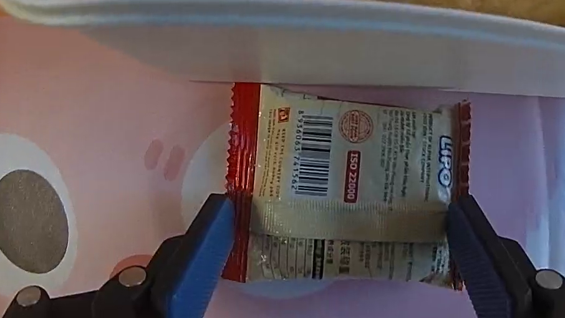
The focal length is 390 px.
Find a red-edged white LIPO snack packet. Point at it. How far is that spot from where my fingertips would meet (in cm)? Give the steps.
Where the fingertips would meet: at (335, 204), depth ≈ 13.1 cm
Red-edged white LIPO snack packet: at (348, 173), depth ≈ 11.8 cm
Ahead = object depth − fingertip depth = 11.8 − 13.1 = -1.3 cm
Right of the fingertips ≈ 0.4 cm
Down from the fingertips ≈ -1.3 cm
Total distance = √(ahead² + right² + down²) = √((-1.3)² + 0.4² + (-1.3)²) = 1.9 cm
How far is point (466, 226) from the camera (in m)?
0.096
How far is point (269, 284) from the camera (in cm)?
11.5
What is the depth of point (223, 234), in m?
0.096
